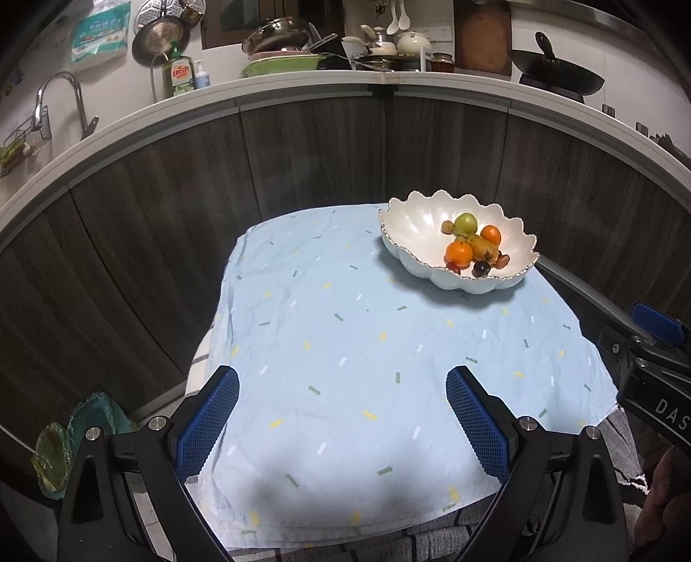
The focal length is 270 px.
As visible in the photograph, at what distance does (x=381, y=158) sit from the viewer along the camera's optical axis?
76.9 centimetres

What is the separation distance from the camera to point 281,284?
0.41 m

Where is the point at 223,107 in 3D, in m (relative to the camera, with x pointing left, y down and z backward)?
(0.247, -0.385, -0.410)

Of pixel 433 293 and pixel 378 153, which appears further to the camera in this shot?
pixel 378 153

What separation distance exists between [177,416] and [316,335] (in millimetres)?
271

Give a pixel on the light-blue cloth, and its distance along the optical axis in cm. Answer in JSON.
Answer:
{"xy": [328, 329], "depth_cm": 34.6}

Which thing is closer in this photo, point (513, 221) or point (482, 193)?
point (513, 221)

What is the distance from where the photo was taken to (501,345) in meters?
0.30

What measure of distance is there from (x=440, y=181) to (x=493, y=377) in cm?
57.9

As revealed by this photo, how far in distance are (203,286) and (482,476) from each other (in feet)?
2.22

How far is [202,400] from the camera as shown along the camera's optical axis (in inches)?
3.14

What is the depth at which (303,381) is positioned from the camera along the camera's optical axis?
0.29 metres

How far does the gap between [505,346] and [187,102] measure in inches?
26.47

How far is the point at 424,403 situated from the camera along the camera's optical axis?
259 millimetres

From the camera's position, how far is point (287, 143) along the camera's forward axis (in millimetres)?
555

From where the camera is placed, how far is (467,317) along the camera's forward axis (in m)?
0.34

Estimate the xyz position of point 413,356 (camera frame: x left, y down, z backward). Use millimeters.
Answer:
(-85, 77, -307)

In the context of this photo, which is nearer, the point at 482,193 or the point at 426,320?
the point at 426,320
